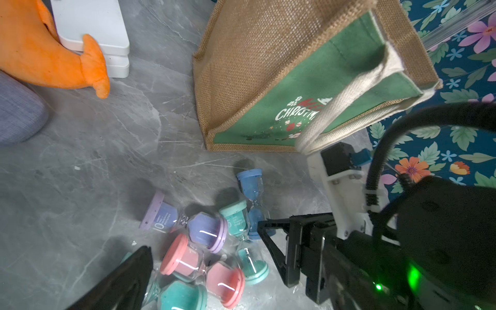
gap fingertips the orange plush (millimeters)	253
